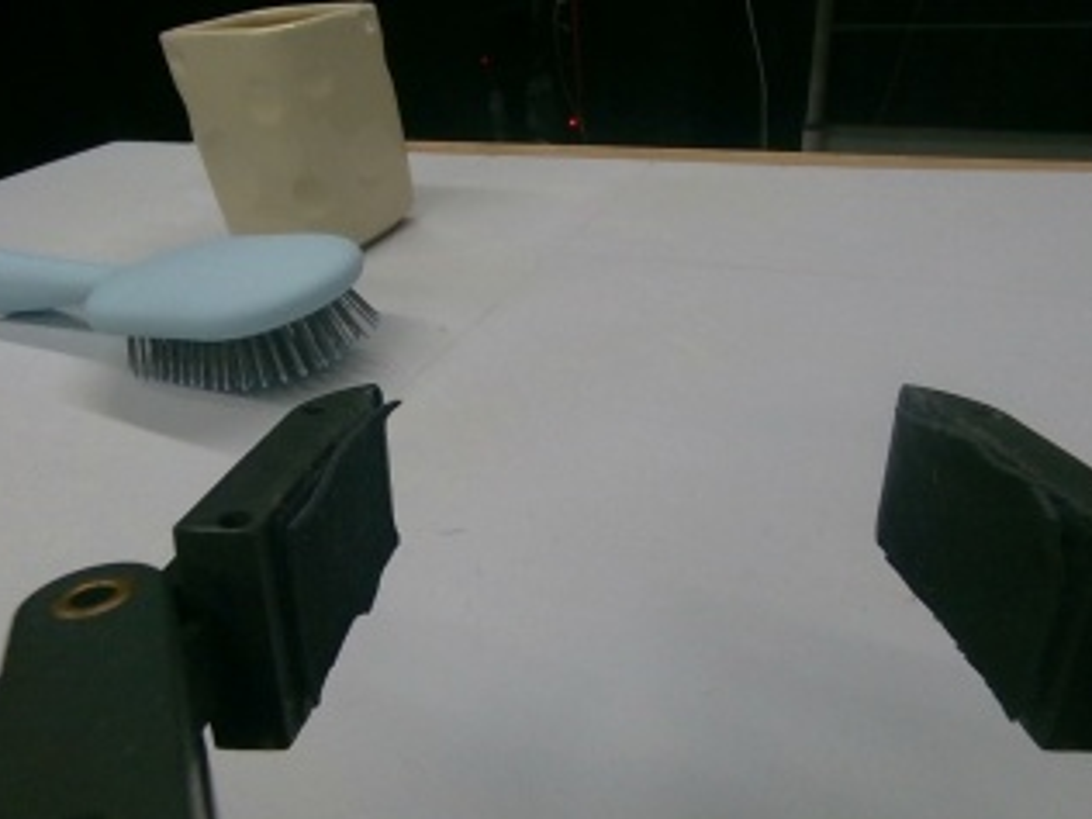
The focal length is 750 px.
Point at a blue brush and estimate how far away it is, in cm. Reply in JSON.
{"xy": [240, 312], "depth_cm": 23.8}
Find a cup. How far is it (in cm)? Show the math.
Pixel: (278, 70)
Endpoints: (198, 149), (394, 106)
Span in the image = √((394 − 198)² + (149 − 106)²) = 201 px
Actual span ≈ 9.5 cm
Distance = focal length × actual span / span in the image = 750 × 9.5 / 201 = 35.4 cm
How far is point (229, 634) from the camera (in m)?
0.067
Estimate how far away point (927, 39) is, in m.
1.482
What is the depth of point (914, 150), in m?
1.592
